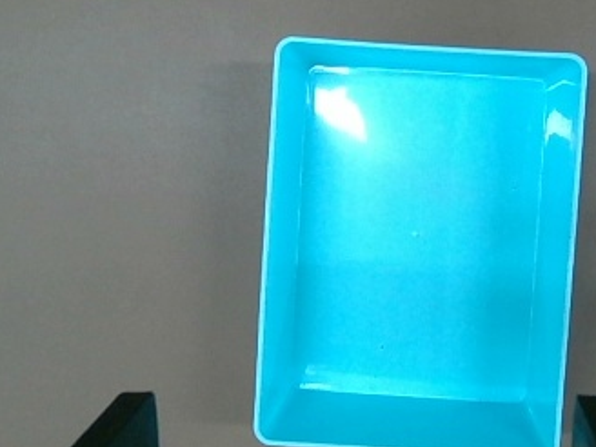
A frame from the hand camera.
1. Say the depth of the spot at pixel (x=175, y=100).
~65.9 cm
2. does the camera sit more than 28 cm from the spot at pixel (x=228, y=380)
yes
3. Of the spot at pixel (x=44, y=158) and the spot at pixel (x=558, y=264), which is a longer way from the camera?
the spot at pixel (x=44, y=158)
4. How far from the camera would you say the spot at pixel (x=575, y=140) is?
~52.6 cm
5. Tell me the distance between the camera and the spot at pixel (x=22, y=153).
~68.6 cm
